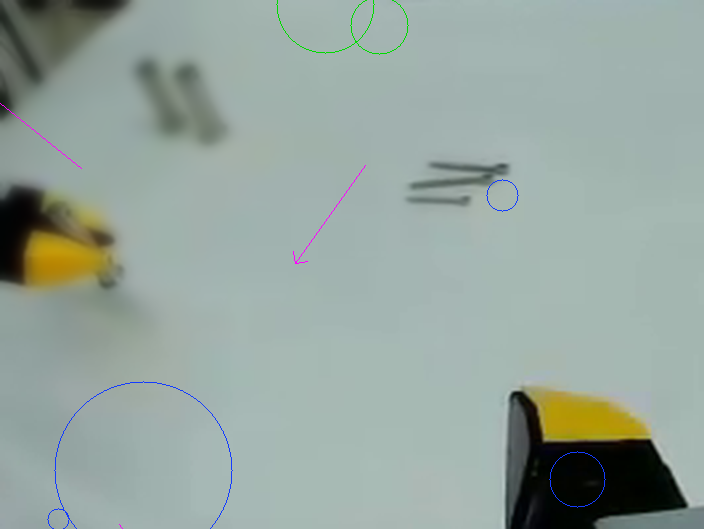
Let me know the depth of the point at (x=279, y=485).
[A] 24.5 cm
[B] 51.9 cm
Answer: [A] 24.5 cm
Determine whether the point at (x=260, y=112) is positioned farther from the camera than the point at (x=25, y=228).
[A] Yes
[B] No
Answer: [A] Yes
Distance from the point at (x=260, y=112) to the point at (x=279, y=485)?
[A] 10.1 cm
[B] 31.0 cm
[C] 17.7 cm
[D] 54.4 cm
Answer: [B] 31.0 cm
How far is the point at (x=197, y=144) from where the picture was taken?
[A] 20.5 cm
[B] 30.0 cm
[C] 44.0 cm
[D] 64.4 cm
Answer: [C] 44.0 cm
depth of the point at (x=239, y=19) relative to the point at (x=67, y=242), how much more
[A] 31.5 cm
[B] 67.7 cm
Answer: [A] 31.5 cm
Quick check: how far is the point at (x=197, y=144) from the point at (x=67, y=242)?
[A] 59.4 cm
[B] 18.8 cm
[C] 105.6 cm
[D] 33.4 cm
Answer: [B] 18.8 cm
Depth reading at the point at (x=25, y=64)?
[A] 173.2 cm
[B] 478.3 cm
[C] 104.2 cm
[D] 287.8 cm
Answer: [A] 173.2 cm
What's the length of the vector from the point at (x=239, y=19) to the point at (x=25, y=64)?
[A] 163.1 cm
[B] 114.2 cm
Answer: [A] 163.1 cm
